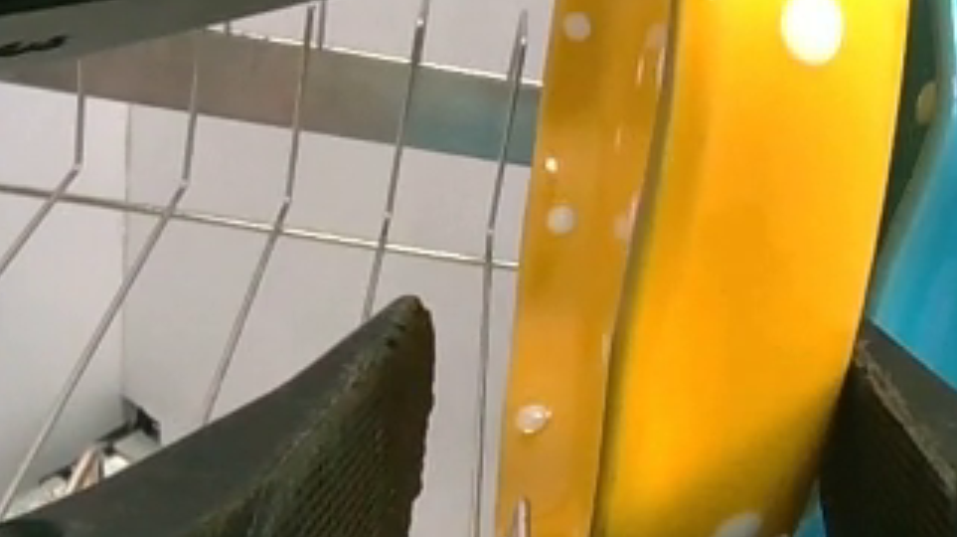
The lateral offset of the yellow dotted plate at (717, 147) from the gripper fingertips is 9 mm to the right.
The yellow dotted plate has a depth from the camera of 100 mm.
